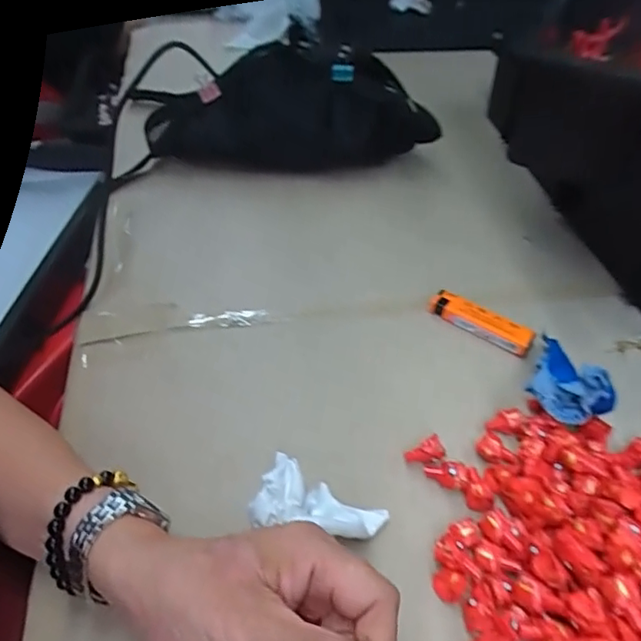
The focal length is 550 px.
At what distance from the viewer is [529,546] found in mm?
308

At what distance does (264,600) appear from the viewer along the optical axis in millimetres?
224

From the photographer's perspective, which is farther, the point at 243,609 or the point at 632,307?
the point at 632,307

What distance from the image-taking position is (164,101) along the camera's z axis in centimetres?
61.3

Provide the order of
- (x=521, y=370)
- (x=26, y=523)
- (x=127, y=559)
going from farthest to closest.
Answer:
(x=521, y=370) → (x=26, y=523) → (x=127, y=559)

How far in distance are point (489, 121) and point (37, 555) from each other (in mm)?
605

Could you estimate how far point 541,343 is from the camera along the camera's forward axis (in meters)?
0.41

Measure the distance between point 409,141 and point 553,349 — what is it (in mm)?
258

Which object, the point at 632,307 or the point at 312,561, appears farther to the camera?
the point at 632,307

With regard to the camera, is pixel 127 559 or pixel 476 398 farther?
pixel 476 398

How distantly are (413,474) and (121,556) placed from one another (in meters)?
0.18

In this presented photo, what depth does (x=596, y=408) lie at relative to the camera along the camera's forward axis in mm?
360

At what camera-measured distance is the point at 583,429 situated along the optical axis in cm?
37.3

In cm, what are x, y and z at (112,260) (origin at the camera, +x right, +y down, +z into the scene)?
(-17.6, -5.1, 46.8)

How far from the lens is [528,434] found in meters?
0.36

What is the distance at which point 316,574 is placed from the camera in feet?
0.76

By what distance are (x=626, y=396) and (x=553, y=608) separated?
0.20m

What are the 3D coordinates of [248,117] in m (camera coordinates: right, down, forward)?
(-0.072, -0.205, 0.556)

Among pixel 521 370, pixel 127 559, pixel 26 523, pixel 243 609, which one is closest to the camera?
pixel 243 609

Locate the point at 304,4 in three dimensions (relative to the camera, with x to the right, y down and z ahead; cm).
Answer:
(-2.2, -43.1, 75.3)

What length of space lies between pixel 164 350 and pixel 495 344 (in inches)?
9.91

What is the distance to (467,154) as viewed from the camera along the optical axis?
579 millimetres

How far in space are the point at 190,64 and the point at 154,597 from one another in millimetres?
483
